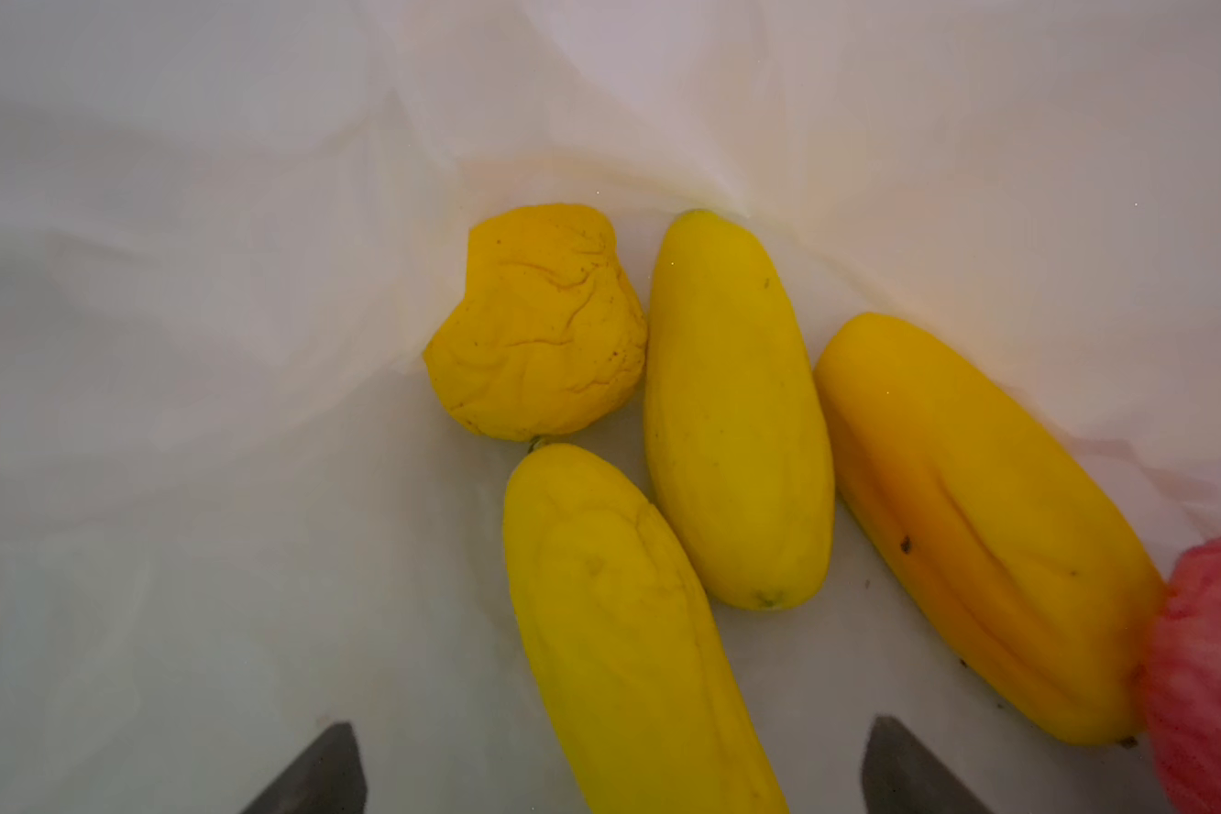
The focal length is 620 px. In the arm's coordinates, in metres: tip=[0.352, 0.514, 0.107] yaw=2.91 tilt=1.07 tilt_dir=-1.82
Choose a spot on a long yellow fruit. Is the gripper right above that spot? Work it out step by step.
Long yellow fruit: pixel (647, 686)
Going straight down, the gripper lands at: (597, 792)
Offset right in the picture ≈ 0.011 m
Offset up in the picture ≈ 0.019 m
Picture right, in the arm's axes = (cos(yaw), sin(yaw)) = (cos(2.91), sin(2.91)) = (-0.973, 0.230)
Picture up, in the arm's axes = (-sin(yaw), cos(yaw)) = (-0.230, -0.973)
Move = offset right × picture right + offset up × picture up = 0.011 × (-0.973, 0.230) + 0.019 × (-0.230, -0.973) = (-0.015, -0.016) m
Target = tip + move = (0.352, 0.514) + (-0.015, -0.016) = (0.337, 0.498) m
Length of the move = √((-0.015)² + (-0.016)²) = 0.022 m
Lined up (within 0.02 m)? 0.022 ≥ 0.02, so no
